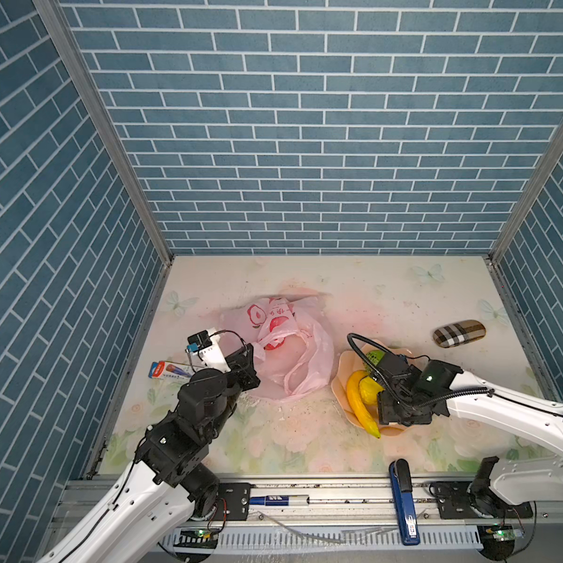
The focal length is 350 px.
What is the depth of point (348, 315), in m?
1.076
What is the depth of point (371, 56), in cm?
78.4
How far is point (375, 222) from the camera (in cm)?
116.2
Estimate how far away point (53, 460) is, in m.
0.730
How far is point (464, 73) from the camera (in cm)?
81.1
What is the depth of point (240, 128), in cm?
91.6
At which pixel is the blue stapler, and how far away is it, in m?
(400, 468), 0.764 m
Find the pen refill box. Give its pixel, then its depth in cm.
(156, 368), 94.2 cm
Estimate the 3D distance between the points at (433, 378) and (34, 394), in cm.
76.4
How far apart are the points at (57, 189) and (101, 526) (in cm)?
66.1
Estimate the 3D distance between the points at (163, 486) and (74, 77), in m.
0.891
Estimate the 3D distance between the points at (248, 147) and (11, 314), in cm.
65.4
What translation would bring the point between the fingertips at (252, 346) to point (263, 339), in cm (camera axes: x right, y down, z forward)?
0.7, 0.3, 11.7
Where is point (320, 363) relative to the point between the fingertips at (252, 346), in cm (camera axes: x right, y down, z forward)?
14.7, 6.0, 10.6
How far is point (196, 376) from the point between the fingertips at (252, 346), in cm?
20.4
